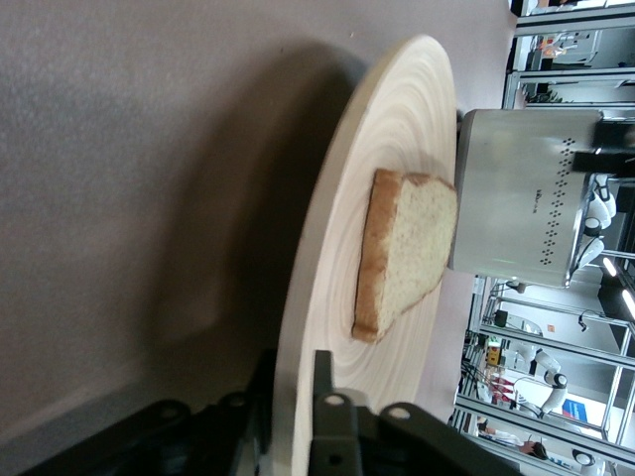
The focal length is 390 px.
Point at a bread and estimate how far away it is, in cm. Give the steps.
Position in the image: (412, 249)
Edges: (389, 328), (419, 173)
Apparent size = √((419 - 389)² + (328 - 173)²) = 158 px
Physical size ≈ 9.6 cm
Depth = focal length · physical size / apparent size = 390 · 9.6 / 158 = 23.7 cm
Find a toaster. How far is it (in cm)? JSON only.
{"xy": [521, 198], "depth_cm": 47.4}
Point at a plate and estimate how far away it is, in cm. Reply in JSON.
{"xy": [397, 149], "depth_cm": 23.4}
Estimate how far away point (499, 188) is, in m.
0.485
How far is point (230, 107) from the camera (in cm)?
15.2
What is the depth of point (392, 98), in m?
0.202
